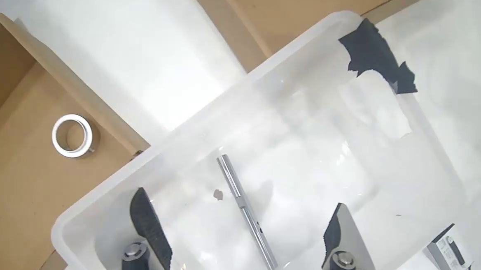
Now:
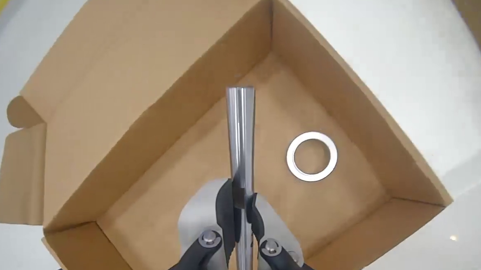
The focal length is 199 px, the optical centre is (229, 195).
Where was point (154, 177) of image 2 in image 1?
out of view
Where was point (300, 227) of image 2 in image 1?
hidden
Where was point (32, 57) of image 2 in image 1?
out of view
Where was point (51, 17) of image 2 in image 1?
out of view
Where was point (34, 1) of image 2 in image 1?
out of view
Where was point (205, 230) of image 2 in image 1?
moved
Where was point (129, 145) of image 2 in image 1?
out of view
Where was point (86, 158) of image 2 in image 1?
out of view
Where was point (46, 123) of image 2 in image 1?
out of view
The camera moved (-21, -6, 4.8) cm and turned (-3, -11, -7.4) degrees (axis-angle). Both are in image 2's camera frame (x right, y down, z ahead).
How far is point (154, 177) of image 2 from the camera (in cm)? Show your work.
Same point in image 1: out of view, so can't triangulate
Estimated depth ≈ 24.5 cm
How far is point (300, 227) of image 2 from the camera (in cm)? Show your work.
Same point in image 1: hidden, so can't triangulate
Estimated depth ≈ 22.5 cm
